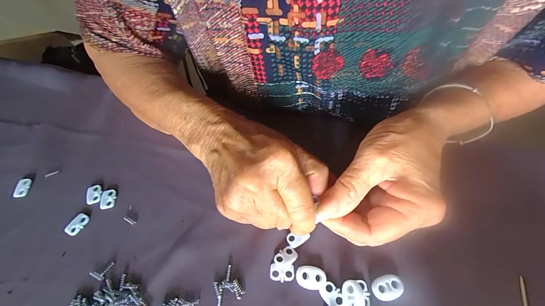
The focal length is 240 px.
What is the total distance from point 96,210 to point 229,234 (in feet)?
0.41

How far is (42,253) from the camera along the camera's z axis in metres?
0.20

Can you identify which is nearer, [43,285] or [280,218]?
[280,218]

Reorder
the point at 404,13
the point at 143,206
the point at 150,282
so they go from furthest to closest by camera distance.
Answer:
the point at 143,206 > the point at 150,282 > the point at 404,13

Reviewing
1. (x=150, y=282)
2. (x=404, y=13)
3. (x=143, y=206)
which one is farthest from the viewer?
(x=143, y=206)

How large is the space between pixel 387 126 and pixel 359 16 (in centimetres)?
7.9

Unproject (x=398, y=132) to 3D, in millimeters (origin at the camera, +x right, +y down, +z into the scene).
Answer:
(88, -15, 167)

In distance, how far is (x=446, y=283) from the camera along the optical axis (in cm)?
18.1

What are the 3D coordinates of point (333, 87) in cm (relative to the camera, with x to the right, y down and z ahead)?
(5.6, -5.9, 21.8)

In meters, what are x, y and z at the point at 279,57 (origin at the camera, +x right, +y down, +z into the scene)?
(0.006, -0.081, 0.203)

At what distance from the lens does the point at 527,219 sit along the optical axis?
0.20 m

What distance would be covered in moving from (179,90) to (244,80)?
6.4 cm

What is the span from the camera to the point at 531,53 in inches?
7.79

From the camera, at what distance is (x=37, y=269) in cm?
19.4

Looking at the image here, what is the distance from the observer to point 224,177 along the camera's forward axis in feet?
0.56

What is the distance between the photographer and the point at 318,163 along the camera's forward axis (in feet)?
0.61

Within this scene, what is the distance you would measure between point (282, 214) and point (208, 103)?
11.8 cm

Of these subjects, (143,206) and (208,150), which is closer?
(208,150)

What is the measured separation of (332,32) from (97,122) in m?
0.27

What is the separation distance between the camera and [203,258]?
0.20 meters

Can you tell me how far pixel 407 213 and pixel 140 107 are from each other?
9.57 inches

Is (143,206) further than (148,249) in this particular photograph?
Yes

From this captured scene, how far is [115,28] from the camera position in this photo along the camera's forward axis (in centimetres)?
22.6
